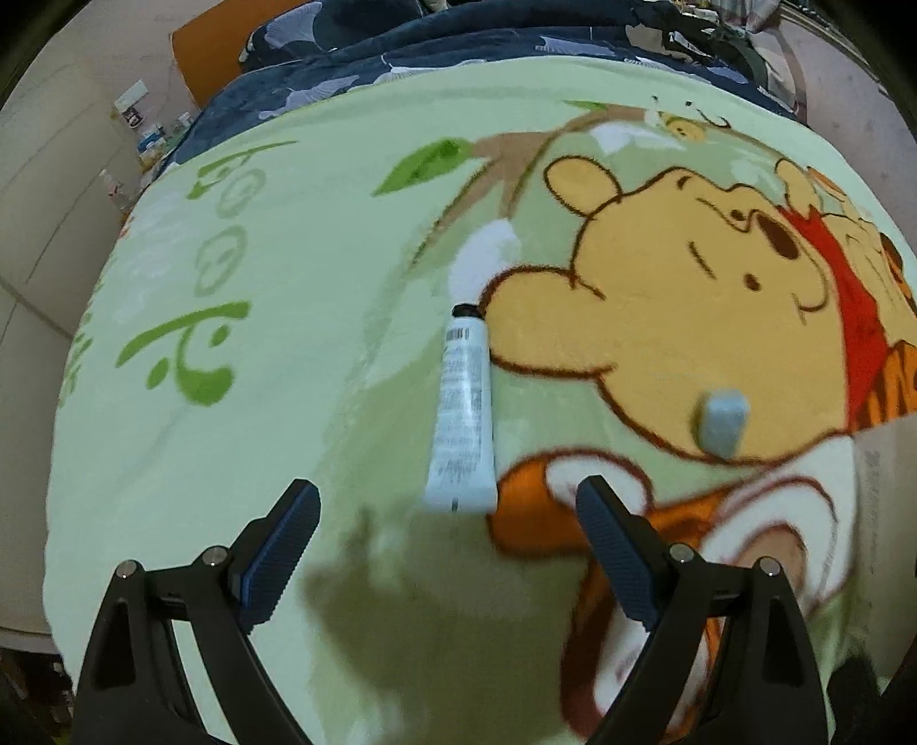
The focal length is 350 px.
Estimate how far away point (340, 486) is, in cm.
18.1
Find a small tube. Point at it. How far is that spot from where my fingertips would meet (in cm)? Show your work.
Where the fingertips would meet: at (448, 475), depth ≈ 13.1 cm
Small tube: at (459, 479), depth ≈ 17.6 cm
Ahead = object depth − fingertip depth = 17.6 − 13.1 = 4.5 cm
Right of the fingertips ≈ 0.6 cm
Down from the fingertips ≈ 1.4 cm
Straight-line distance = √(ahead² + right² + down²) = √(4.5² + 0.6² + 1.4²) = 4.8 cm
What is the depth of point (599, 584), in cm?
14.4
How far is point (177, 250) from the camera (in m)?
0.31
